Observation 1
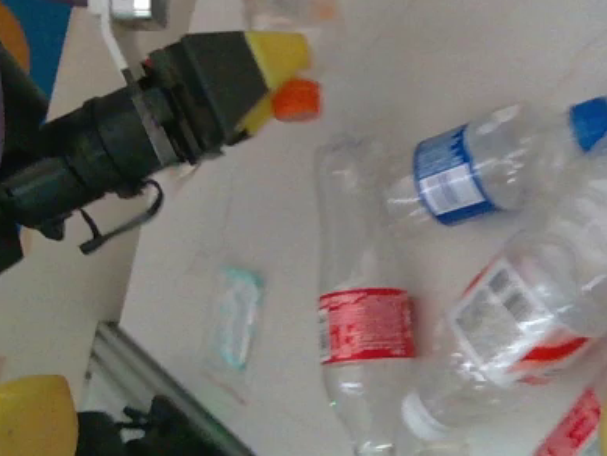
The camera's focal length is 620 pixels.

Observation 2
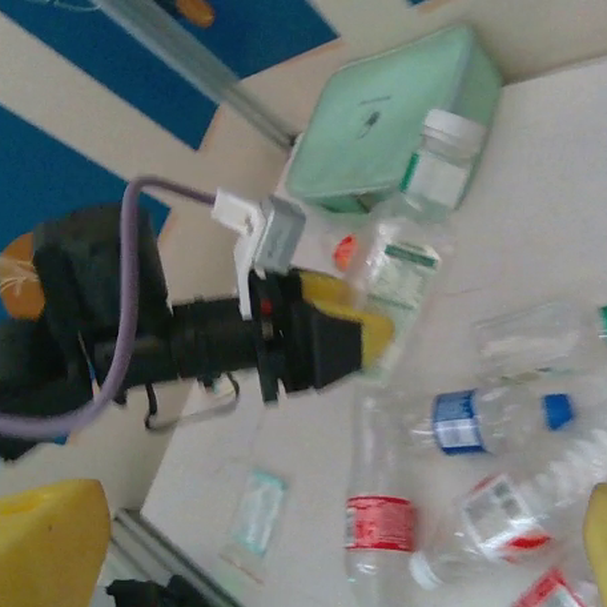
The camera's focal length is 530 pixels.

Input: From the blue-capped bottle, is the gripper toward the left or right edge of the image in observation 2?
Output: Left.
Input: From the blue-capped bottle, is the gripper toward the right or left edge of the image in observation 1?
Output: Left.
